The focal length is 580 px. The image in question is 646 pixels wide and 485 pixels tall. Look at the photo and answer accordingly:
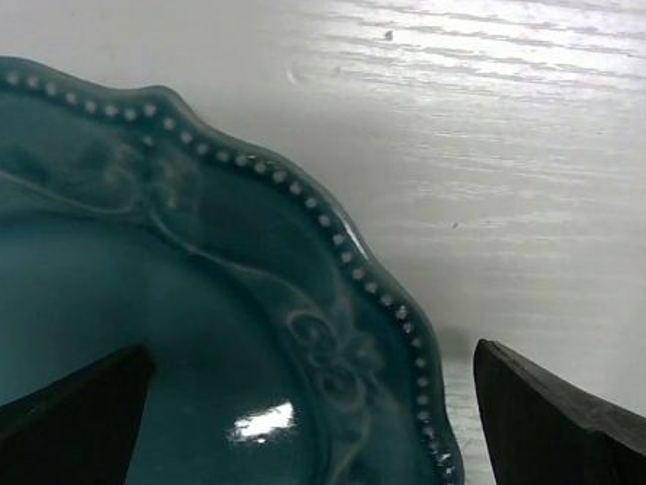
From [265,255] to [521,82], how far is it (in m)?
0.075

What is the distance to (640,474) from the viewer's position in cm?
6.6

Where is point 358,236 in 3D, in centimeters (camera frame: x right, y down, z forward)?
(0.8, -0.1, 13.2)

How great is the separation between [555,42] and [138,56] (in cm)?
10.0

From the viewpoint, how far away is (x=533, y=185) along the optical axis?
0.482 ft

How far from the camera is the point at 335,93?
143mm

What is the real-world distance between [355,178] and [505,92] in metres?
0.042

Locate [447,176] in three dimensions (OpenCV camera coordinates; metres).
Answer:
(0.032, -0.016, 0.147)

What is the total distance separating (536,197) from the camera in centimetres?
14.7

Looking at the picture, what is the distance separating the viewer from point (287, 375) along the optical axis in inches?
5.96

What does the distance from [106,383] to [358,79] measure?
0.091 meters

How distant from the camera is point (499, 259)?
5.96 inches

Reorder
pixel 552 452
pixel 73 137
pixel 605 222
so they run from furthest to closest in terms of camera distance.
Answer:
pixel 605 222 → pixel 73 137 → pixel 552 452

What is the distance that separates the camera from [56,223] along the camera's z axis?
145mm

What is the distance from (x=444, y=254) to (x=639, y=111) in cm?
5.9

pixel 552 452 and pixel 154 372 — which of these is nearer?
pixel 552 452

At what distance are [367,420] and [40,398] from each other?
79mm

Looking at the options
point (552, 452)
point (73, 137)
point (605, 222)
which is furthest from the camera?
point (605, 222)

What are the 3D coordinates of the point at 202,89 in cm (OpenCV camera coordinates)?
(-2.9, -3.7, 14.4)

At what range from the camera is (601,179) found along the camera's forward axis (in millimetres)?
146

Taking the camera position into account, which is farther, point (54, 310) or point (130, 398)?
point (54, 310)

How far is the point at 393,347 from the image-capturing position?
0.134 meters

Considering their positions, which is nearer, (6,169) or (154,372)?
(6,169)
